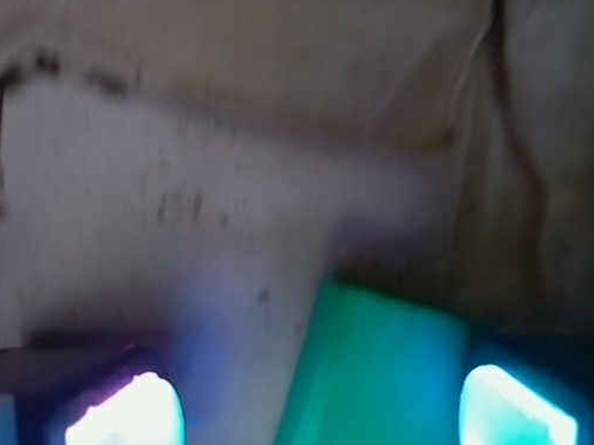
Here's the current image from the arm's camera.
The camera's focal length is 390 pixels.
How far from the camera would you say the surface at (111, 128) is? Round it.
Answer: ~8 centimeters
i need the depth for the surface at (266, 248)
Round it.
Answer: ~8 centimeters
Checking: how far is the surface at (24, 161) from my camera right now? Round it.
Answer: ~8 centimeters
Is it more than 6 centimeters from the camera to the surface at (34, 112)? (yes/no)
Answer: yes
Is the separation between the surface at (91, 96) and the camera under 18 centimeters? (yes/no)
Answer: yes
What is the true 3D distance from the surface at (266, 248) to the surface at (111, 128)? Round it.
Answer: ~4 centimeters
